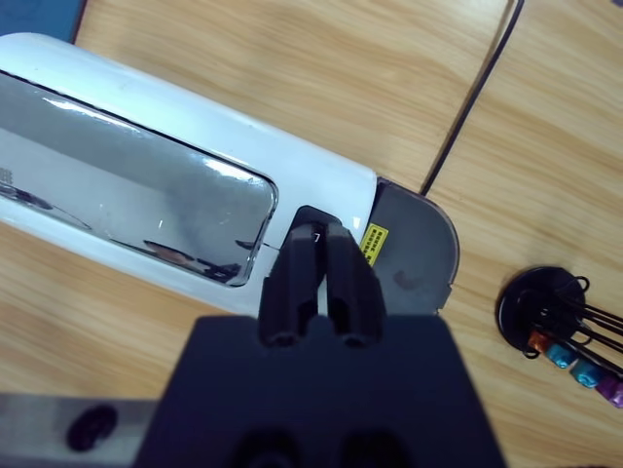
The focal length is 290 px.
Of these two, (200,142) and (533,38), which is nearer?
(200,142)

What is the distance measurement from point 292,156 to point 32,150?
0.349ft

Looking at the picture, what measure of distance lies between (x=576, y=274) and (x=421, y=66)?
0.313m

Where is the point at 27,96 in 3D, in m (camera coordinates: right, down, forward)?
(-0.120, -0.062, 0.114)

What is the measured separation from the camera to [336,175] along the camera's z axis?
0.130 meters

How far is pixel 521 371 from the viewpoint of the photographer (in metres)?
0.374

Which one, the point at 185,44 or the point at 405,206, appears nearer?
the point at 405,206

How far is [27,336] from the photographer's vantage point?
0.357 meters

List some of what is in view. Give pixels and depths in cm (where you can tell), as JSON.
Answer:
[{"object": "black capsule holder", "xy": [555, 317], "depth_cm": 34.5}, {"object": "white coffee machine", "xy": [147, 195], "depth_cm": 11.9}, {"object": "dark cable", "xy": [477, 88]}]

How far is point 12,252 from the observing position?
34.1 centimetres

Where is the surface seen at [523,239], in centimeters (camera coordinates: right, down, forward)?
(24.5, -1.0, 34.7)

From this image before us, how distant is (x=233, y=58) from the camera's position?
0.313m

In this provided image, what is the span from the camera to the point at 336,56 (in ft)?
1.028

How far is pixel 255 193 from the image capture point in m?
0.120

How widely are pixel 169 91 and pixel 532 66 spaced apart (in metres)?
0.380

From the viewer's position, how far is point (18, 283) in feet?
1.138

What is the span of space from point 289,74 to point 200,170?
253mm
